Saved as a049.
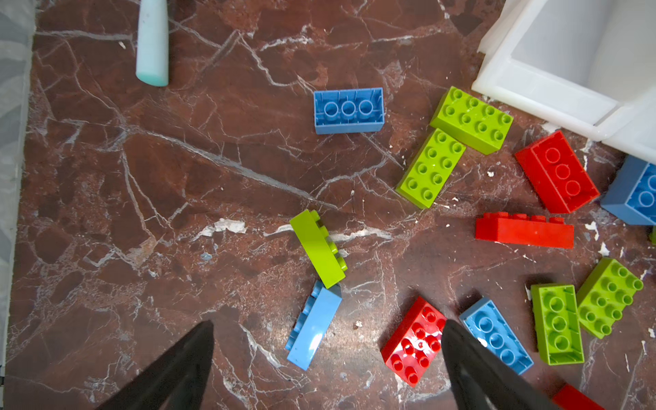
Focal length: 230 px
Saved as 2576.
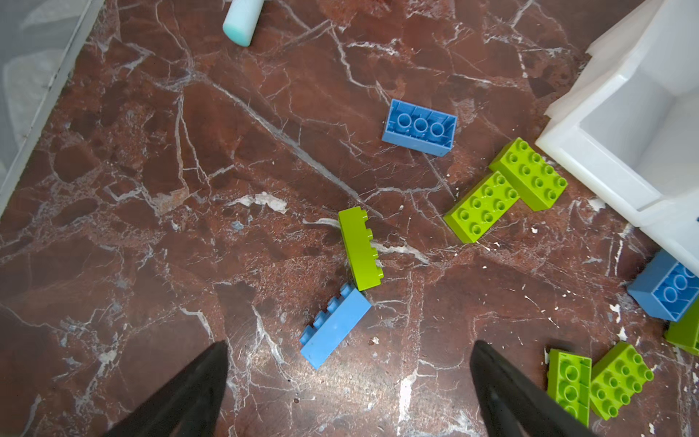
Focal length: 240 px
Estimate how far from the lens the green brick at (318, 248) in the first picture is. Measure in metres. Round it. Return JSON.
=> {"answer_m": 0.20}
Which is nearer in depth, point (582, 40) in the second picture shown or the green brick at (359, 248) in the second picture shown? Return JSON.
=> {"answer": "green brick at (359, 248) in the second picture shown"}
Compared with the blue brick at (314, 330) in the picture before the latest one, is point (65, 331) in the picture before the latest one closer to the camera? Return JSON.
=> {"answer": false}
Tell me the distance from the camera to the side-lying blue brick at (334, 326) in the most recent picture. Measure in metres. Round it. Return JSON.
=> {"answer_m": 0.20}
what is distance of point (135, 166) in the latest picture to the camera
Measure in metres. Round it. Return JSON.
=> {"answer_m": 0.23}
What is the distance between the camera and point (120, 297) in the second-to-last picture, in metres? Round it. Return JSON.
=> {"answer_m": 0.23}
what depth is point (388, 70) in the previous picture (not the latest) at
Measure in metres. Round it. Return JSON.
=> {"answer_m": 0.24}
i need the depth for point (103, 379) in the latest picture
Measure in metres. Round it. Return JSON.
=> {"answer_m": 0.21}
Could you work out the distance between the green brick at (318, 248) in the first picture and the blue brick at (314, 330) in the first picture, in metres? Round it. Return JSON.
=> {"answer_m": 0.06}
